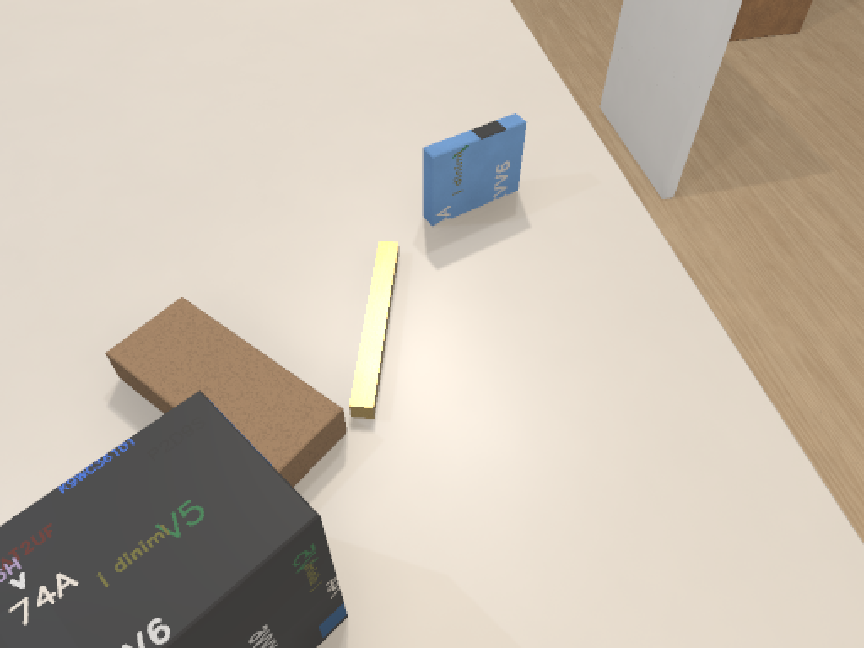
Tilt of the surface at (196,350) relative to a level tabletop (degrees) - 0 degrees
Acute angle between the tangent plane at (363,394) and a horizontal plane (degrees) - 0 degrees
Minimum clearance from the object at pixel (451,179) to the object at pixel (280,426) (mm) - 154 millimeters
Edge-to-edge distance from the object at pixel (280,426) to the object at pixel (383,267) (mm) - 9 millimeters
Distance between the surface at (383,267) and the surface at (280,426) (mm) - 131 millimeters
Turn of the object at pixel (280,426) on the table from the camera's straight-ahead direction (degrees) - 53 degrees
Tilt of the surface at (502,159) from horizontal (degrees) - 90 degrees
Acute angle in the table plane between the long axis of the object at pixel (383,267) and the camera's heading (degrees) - 4 degrees
